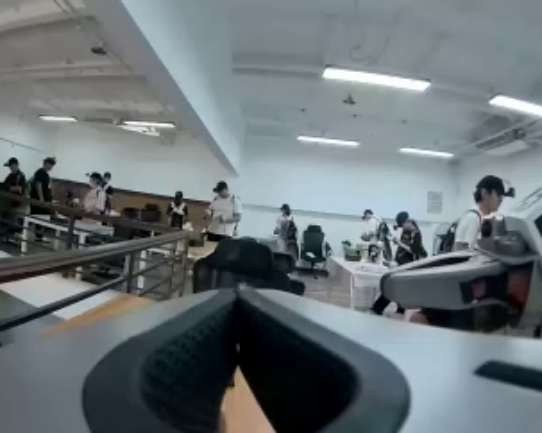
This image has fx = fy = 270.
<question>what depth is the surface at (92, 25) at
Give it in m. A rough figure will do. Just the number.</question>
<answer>2.4</answer>
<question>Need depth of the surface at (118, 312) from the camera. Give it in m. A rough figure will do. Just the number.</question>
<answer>1.1</answer>
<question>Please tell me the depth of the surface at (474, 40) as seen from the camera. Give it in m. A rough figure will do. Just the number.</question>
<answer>2.6</answer>
